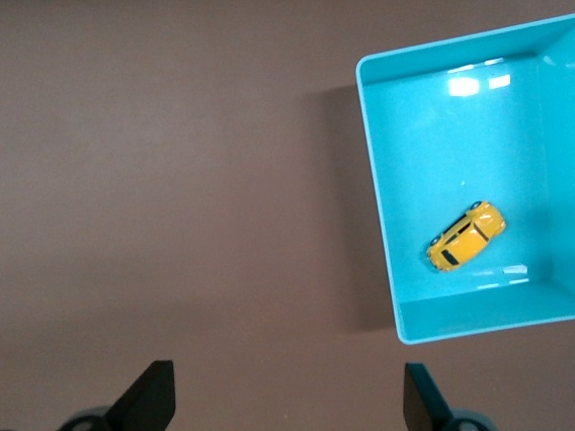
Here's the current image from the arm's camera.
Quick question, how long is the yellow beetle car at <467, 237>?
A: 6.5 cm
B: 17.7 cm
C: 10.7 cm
C
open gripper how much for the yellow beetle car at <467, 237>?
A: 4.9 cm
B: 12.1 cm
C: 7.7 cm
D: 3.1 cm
A
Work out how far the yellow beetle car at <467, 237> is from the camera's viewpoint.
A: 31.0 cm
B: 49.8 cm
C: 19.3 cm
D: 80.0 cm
B
